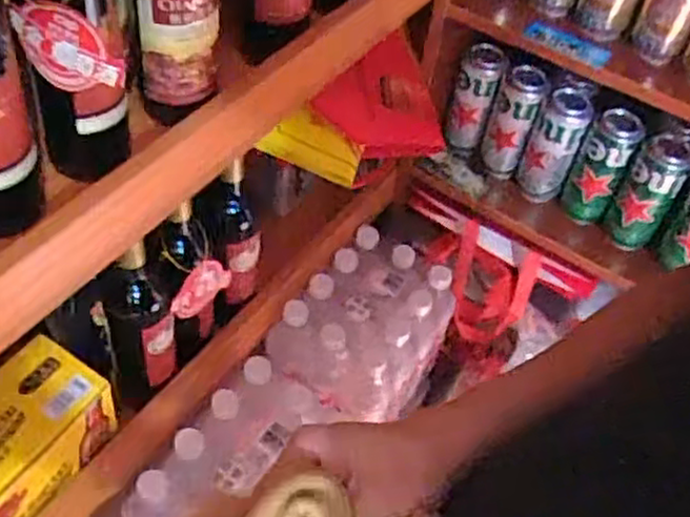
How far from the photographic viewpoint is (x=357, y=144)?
93.6cm

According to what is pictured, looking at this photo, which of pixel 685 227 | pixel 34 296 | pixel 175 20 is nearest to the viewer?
pixel 34 296

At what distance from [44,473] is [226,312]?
29.8 cm

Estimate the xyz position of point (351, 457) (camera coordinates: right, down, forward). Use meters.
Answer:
(0.003, 0.108, 0.427)

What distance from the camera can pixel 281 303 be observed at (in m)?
1.01

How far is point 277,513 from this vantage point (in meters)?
0.38

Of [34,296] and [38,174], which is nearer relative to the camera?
[34,296]

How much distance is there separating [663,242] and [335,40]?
1.896ft

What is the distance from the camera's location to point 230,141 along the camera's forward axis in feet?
2.19

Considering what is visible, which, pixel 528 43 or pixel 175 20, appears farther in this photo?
pixel 528 43

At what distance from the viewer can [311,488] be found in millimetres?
396

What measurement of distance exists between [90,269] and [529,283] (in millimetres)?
724

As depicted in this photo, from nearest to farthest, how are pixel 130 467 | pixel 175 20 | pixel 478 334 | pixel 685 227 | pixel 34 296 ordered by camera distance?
pixel 34 296, pixel 175 20, pixel 130 467, pixel 685 227, pixel 478 334

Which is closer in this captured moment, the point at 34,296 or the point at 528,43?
the point at 34,296

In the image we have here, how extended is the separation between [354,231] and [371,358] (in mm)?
225

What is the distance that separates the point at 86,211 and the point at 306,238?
57.4 centimetres

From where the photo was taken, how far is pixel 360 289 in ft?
3.47

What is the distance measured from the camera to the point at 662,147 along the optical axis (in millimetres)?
997

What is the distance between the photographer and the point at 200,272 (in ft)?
2.76

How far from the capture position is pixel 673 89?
885 millimetres

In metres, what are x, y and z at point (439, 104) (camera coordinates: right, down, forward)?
(0.136, -0.225, 1.111)

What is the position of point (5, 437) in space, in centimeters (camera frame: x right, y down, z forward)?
(-32.4, 17.1, 73.1)

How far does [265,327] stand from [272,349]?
0.117ft
